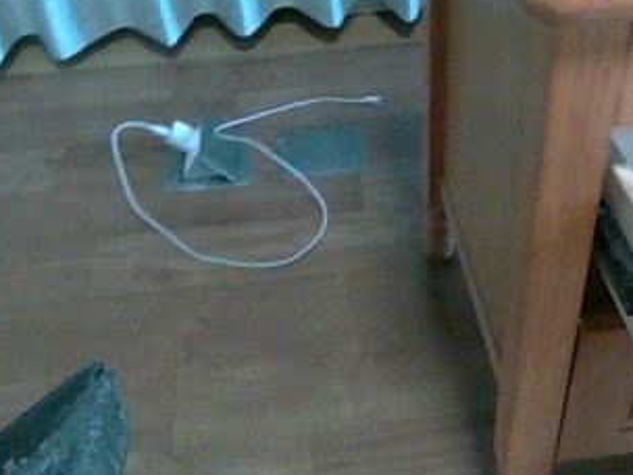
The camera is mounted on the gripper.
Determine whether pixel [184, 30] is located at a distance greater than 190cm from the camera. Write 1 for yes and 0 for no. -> 0
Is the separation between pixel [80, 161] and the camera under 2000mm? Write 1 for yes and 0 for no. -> 1
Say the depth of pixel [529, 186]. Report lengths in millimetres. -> 467mm
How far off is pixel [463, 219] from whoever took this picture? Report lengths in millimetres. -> 762mm
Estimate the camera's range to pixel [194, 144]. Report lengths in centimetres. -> 114.9cm
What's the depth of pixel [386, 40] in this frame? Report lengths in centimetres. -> 143.0cm
